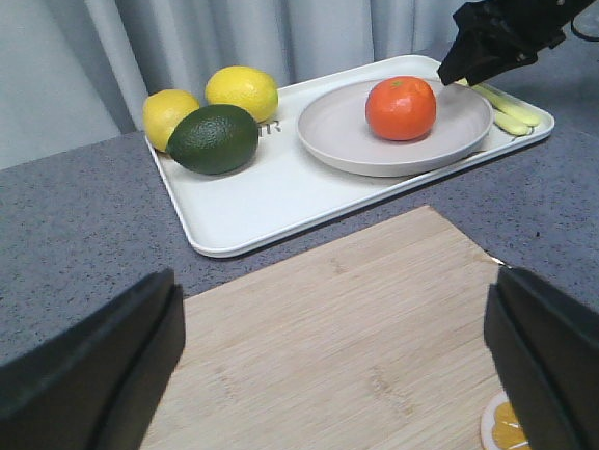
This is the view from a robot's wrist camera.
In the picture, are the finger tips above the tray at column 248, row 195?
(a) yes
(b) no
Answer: b
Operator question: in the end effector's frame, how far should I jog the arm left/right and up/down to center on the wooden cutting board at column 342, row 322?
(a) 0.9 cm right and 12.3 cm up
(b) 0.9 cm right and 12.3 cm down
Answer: b
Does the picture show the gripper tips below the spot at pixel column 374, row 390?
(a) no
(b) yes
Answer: a
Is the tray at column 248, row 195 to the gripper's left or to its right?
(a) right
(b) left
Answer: b
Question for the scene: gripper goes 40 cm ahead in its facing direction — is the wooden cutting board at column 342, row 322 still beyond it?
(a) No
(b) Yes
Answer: a
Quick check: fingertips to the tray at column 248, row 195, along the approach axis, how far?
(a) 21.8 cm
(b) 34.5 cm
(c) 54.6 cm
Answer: b
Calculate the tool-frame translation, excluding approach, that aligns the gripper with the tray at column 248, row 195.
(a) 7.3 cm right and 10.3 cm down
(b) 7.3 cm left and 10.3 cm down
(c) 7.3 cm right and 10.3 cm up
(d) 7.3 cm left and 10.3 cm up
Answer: b
